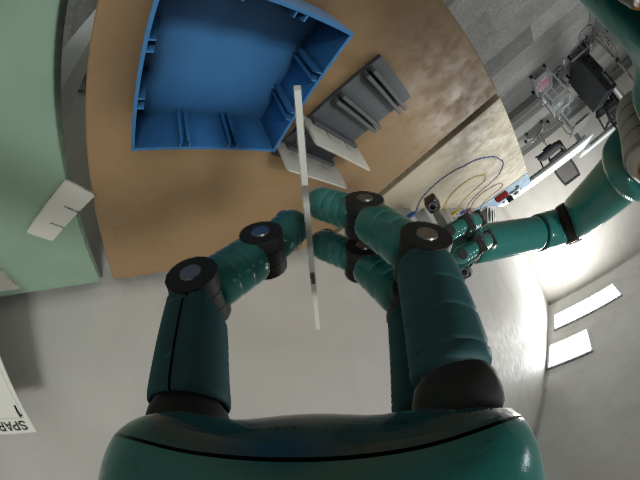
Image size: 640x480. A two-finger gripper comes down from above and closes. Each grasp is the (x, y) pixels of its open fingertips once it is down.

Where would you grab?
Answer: [[374, 98], [396, 81]]

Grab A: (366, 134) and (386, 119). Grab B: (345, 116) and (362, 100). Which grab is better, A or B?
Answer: B

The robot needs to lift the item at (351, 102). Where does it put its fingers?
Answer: [[347, 120], [369, 102]]

